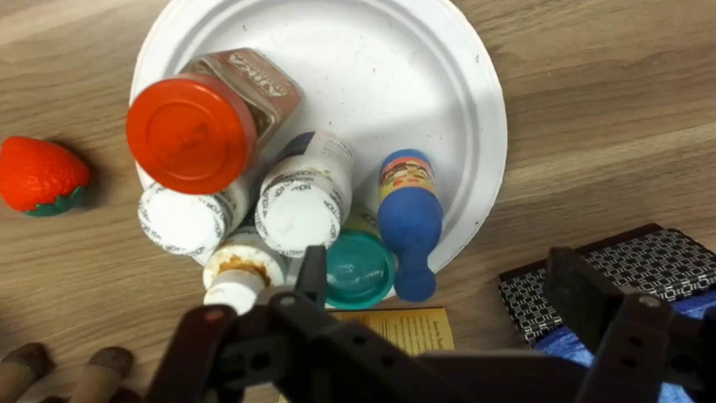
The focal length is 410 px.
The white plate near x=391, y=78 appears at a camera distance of 238 mm.
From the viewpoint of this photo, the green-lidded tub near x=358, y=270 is 230 mm away.
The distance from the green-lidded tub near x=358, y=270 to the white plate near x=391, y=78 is 112 mm.
